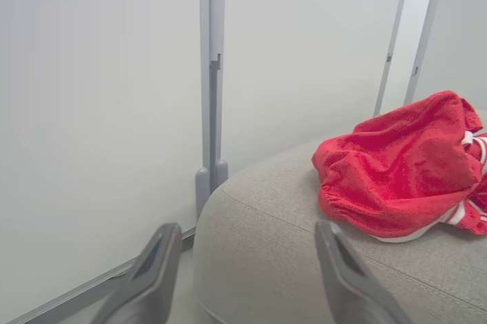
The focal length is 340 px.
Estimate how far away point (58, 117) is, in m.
0.54
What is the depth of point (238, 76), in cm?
84.4
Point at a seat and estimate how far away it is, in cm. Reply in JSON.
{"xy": [465, 288], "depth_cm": 33.9}
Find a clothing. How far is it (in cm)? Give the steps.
Location: (404, 173)
Endpoints: (405, 105), (451, 224)
Size in pixels = sqrt((451 - 405)^2 + (224 - 105)^2) = 128 px
Physical size: about 15.2 cm
Distance = focal length * physical size / size in pixels = 340 * 15.2 / 128 = 40.4 cm
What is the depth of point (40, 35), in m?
0.48
